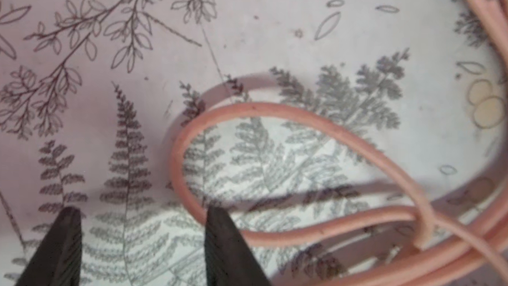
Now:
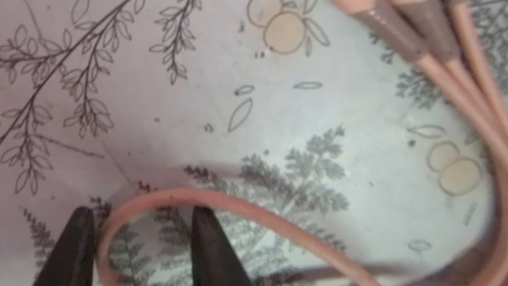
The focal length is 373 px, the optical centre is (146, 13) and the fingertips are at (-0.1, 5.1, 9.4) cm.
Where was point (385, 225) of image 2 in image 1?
[424, 147]
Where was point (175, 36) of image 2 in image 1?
out of view
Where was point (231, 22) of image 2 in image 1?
out of view
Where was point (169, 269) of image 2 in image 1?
[237, 164]
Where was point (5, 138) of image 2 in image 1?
[113, 10]
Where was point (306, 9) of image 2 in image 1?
out of view
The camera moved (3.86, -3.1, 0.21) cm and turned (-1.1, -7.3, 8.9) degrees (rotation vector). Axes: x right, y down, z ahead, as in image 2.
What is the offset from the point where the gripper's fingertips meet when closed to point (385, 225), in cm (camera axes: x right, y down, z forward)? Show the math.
In image 1: (424, 147)
Lens distortion: small
With the camera's turn undone = (424, 147) rotated by (1.1, 7.3, -8.9) degrees = (524, 101)
Disparity in x = 524 - 385 = 139 px
Pixels from centre = 524 - 146 = 378 px
Depth = (focal length · move right - pixels from centre · move ahead) / disparity = (373 · 3.86 - 378 · 0.21) / 139 = (1439.78 - 79.38) / 139 = 1360.4 / 139 = 9.8 cm
Right of the camera ≈ 6.3 cm
Down from the camera ≈ 5.2 cm
Offset = (right, down, depth) - fingertips = (6.3, 5.2, 9.8) - (-0.1, 5.1, 9.4) = (6.4, 0.1, 0.4) cm
Would the fingertips close on that exact spot? no
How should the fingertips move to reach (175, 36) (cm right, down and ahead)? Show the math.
In image 1: out of view, so can't triangulate
Estimated depth ≈ 9.0 cm
Right of the camera = (x - centre x) · depth / focal length = (175 - 146) · 9.0 / 373 = 0.7 cm
Down from the camera = (y - centre y) · depth / focal length = (36 - 13) · 9.0 / 373 = 0.6 cm
Offset = (right, down, depth) - fingertips = (0.7, 0.6, 9.0) - (-0.1, 5.1, 9.4) = (0.8, -4.5, -0.4) cm
Would the fingertips close on that exact spot? no
